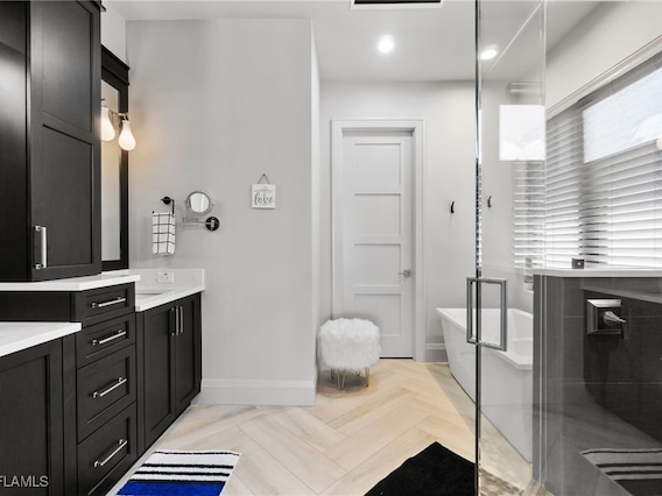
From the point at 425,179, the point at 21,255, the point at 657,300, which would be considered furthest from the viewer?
the point at 425,179

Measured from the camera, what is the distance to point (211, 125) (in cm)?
262

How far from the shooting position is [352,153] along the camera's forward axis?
3.56 meters

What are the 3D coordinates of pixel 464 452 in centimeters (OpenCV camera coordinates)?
(76, 116, 197)

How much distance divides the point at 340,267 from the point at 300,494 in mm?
2111

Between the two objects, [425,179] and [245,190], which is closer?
[245,190]

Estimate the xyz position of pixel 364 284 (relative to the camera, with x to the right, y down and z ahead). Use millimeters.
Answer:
(345, 375, 3593)

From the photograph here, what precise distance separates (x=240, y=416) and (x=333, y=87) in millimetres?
3022

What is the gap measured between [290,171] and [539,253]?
1.81 meters

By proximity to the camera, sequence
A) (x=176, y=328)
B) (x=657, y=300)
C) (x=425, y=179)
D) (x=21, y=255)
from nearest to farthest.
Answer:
(x=657, y=300) → (x=21, y=255) → (x=176, y=328) → (x=425, y=179)

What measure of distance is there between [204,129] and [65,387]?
6.16 ft

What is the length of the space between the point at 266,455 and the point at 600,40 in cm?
252

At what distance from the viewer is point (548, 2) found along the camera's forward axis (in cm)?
130

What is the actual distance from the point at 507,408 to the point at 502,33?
55.2 inches

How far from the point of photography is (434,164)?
3.47 metres

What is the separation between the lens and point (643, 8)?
1.26 m

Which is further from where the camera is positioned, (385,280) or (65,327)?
(385,280)

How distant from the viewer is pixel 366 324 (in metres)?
3.07

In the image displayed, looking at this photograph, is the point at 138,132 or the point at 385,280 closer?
the point at 138,132

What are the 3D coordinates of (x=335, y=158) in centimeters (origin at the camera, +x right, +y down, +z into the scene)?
(4, -88, 347)

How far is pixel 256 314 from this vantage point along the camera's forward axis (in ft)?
8.58

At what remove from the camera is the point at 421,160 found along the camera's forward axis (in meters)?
3.44

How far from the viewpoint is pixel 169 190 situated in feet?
8.69
